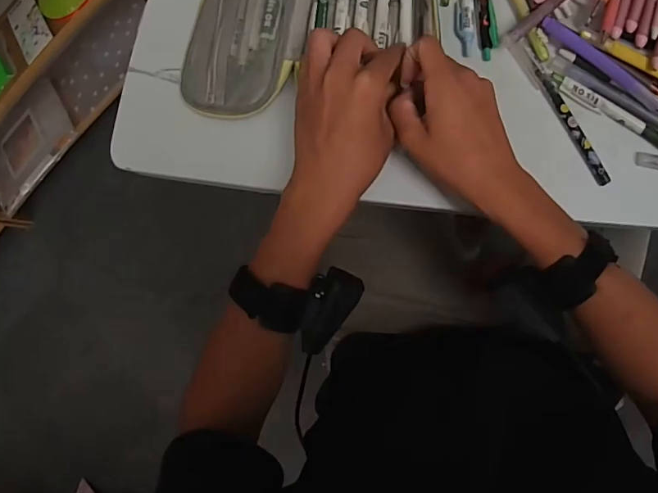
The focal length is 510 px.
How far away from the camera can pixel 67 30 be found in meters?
0.86

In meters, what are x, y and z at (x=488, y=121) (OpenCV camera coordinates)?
(0.109, -0.085, 0.327)

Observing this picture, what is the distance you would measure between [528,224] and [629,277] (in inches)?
3.22

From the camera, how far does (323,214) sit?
345 millimetres

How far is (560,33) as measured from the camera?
1.168ft

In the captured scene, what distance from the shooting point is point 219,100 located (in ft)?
1.35

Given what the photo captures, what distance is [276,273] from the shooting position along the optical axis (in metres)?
0.36

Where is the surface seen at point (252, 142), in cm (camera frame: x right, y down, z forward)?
(-6.5, -8.5, 41.3)

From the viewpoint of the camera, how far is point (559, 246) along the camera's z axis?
1.028 feet

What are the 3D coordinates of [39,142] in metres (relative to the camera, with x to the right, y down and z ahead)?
(-0.782, -0.236, 1.168)

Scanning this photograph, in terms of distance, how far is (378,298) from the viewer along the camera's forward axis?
0.53m

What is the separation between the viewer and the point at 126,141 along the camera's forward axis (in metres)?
0.44

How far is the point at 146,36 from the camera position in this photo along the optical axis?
0.44 meters
